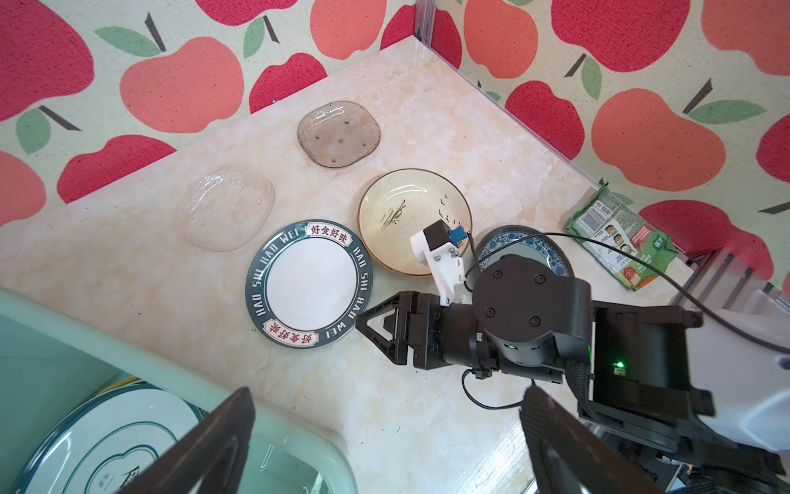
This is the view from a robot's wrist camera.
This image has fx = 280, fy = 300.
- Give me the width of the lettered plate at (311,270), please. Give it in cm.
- It's about 18.0 cm across.
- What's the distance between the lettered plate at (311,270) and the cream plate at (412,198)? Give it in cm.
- roughly 20.3 cm
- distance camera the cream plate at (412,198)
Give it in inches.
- It's 18.8 in away.
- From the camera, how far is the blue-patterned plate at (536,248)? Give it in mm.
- It's about 439 mm away.
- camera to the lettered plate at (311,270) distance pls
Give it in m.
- Roughly 0.423 m from the viewpoint.
